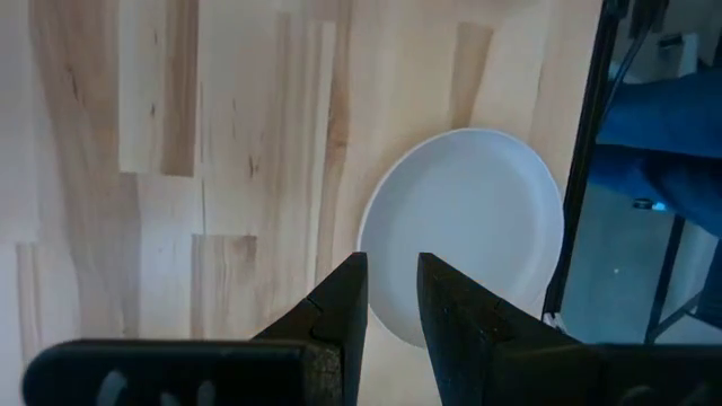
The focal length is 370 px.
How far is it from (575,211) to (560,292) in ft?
0.269

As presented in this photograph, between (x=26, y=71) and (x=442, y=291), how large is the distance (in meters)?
0.267

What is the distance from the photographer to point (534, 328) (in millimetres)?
63

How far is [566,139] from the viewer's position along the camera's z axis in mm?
327

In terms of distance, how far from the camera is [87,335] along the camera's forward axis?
0.245 meters

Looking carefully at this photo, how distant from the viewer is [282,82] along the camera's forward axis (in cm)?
25.0

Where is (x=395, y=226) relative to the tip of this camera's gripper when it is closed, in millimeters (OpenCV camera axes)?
(16, -3, 184)

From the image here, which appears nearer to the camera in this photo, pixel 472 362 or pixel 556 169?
pixel 472 362

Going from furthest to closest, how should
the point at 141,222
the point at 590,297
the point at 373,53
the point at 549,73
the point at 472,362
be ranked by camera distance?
1. the point at 590,297
2. the point at 549,73
3. the point at 373,53
4. the point at 141,222
5. the point at 472,362

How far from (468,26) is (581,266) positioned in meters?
1.563

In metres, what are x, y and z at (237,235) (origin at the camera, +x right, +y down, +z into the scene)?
(-0.090, 0.021, 0.261)

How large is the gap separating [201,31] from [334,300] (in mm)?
226

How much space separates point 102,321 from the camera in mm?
246

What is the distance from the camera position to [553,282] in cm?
35.4

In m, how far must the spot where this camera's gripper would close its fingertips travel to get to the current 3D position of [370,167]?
0.177

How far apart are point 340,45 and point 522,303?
0.915ft

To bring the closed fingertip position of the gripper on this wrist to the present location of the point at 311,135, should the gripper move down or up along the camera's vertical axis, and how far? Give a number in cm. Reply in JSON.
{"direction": "up", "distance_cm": 7.0}

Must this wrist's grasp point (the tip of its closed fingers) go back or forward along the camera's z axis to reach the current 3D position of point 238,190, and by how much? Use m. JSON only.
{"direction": "forward", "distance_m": 0.146}

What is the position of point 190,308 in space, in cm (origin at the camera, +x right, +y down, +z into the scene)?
(-12.5, 7.4, 26.1)

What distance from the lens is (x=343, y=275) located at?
8.7 centimetres

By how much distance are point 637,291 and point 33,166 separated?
210.4 cm

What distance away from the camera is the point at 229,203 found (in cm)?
25.5

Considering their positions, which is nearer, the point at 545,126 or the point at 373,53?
the point at 373,53

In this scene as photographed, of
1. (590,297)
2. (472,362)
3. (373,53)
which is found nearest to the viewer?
(472,362)

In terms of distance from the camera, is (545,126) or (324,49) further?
(545,126)

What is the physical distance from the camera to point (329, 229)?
0.280m

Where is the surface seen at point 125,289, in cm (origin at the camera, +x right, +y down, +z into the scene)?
(-16.2, 5.7, 24.6)
